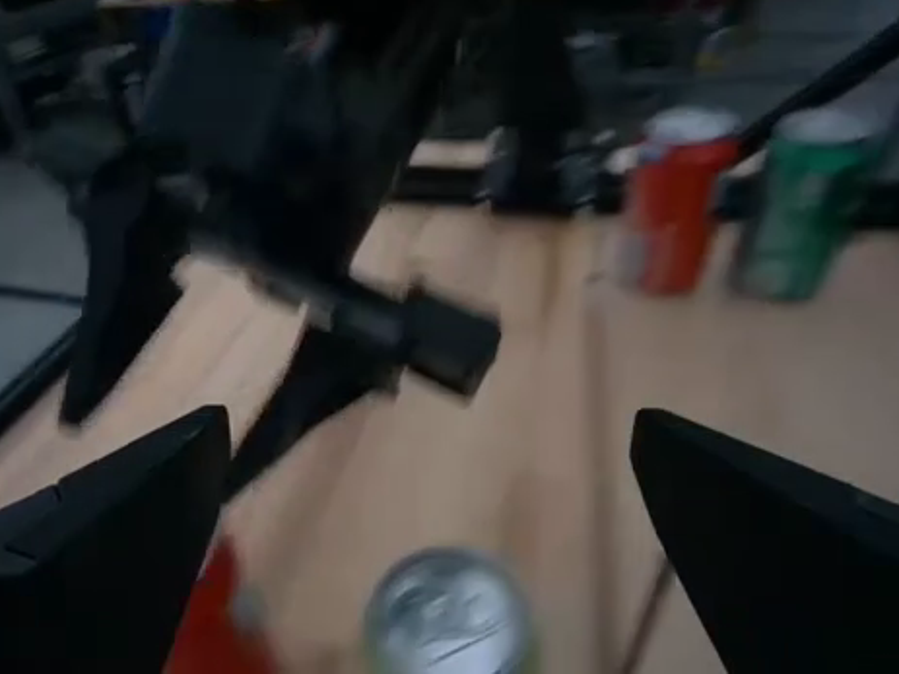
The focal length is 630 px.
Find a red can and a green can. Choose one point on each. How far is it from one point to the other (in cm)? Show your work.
Red can: at (690, 148), depth ~ 41.5 cm
Green can: at (818, 162), depth ~ 39.9 cm
Offset in the image plane ~ 7.6 cm
Depth offset = 41.5 - 39.9 = 1.6 cm
Straight-line distance = sqrt(offset in the image plane**2 + depth offset**2) = sqrt(7.6**2 + 1.6**2) = 7.8 cm
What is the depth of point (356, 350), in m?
0.202
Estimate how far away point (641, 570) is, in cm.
31.0
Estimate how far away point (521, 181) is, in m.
0.698
